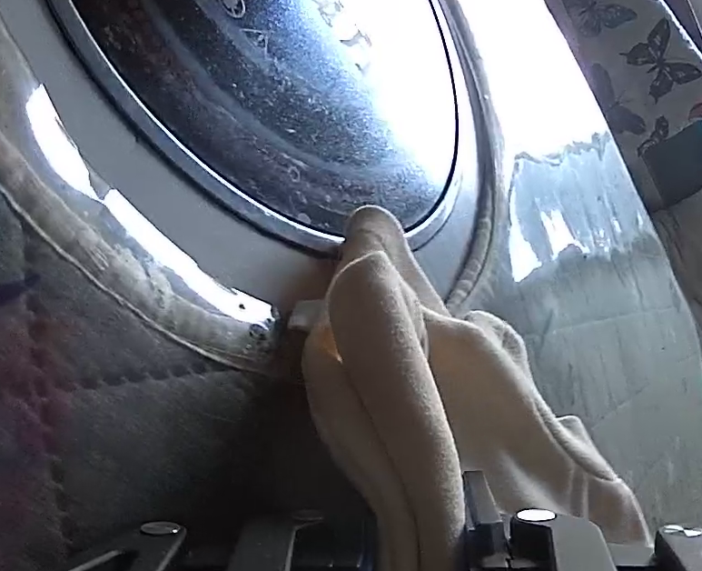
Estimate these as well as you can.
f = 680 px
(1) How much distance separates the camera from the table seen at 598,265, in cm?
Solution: 42.8
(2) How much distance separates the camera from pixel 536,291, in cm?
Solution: 31.6
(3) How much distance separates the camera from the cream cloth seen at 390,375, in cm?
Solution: 13.6
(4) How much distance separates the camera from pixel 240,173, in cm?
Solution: 17.9
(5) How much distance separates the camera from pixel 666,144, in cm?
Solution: 197.4
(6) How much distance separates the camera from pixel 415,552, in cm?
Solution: 12.0
